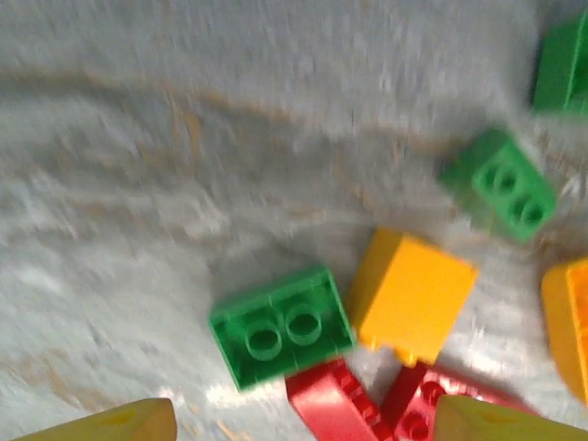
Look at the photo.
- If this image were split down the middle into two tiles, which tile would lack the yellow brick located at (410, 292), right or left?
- left
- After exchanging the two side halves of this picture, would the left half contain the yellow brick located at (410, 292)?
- yes
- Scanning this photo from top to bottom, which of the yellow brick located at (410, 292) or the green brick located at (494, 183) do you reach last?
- the yellow brick
